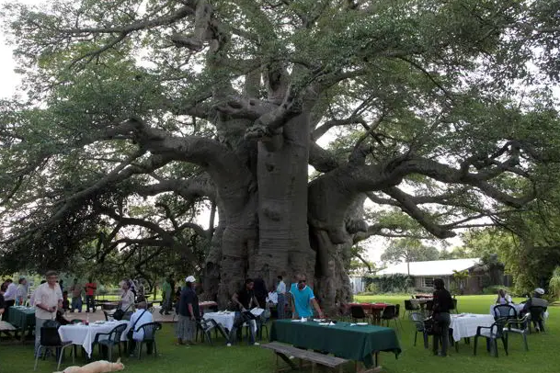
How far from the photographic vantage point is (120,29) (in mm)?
14716

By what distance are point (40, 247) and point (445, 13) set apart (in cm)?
1425

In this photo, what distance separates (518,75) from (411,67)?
15.6 feet

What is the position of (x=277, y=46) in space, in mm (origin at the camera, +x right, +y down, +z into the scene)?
(-60, -3035, 10395)

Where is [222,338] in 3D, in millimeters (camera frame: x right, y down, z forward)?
(-1408, 3696, 11617)

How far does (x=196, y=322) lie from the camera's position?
422 inches

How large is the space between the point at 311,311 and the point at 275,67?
20.2 ft

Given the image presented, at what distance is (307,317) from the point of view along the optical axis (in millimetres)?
8615

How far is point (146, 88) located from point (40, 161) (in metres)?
2.73

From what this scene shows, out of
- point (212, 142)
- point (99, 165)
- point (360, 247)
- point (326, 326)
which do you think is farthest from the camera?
point (360, 247)

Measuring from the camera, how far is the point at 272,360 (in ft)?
28.5

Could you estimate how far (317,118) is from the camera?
56.2 feet

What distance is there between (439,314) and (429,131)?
4.44 meters

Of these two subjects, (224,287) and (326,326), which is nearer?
(326,326)

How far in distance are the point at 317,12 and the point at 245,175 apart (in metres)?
5.85

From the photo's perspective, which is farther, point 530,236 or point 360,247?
point 360,247

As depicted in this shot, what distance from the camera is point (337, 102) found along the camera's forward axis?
52.6ft

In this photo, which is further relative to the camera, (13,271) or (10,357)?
(13,271)

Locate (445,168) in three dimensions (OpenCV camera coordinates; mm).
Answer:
(4097, -443, 11929)

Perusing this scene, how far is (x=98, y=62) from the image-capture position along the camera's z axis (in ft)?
52.6

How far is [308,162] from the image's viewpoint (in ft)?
51.7

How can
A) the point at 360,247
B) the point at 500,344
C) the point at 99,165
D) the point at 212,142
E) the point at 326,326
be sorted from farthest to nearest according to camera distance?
the point at 360,247 → the point at 99,165 → the point at 212,142 → the point at 500,344 → the point at 326,326

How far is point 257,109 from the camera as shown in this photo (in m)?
13.9
